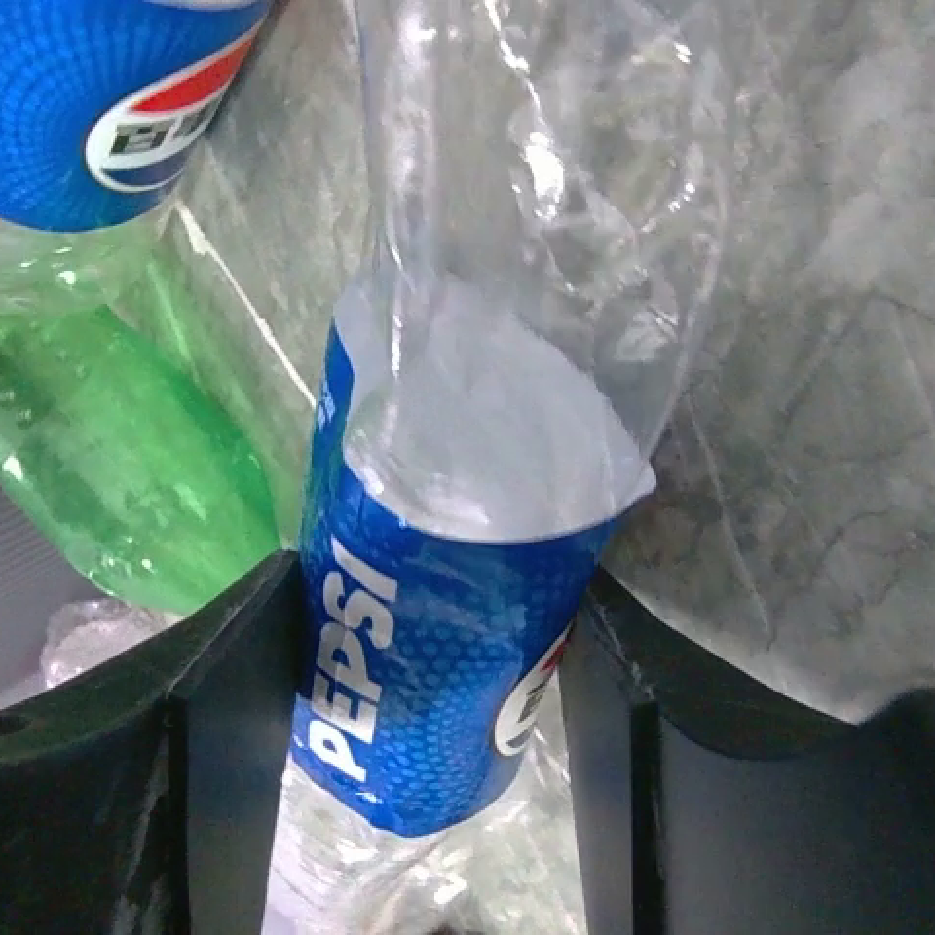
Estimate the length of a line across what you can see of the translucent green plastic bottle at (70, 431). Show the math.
Real size ≈ 5.7 cm
Edge pixels: (8, 491), (156, 350)
Size in pixels = √((156 - 8)² + (491 - 350)²) = 204 px
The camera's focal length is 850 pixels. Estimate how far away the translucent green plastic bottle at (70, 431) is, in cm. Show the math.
Distance = focal length × real size / size in pixels = 850 × 5.7 / 204 = 23.8 cm
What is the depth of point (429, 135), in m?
0.131
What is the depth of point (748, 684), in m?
0.085
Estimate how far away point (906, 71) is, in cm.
8.3
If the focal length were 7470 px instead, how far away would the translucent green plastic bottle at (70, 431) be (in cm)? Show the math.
Distance = focal length × real size / size in pixels = 7470 × 5.7 / 204 = 208.7 cm
